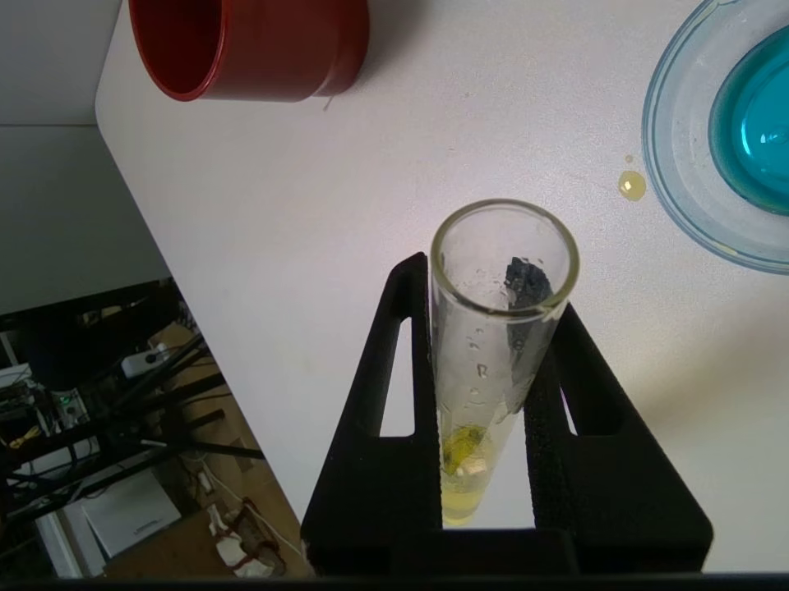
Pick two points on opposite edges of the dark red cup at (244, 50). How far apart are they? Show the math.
Physical size ≈ 11.1 cm
Edges: (139, 50), (366, 50)
Apparent size = 366 − 139 = 227 px
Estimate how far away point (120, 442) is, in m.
1.263
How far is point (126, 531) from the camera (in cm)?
224.1
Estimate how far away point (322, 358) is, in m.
0.369
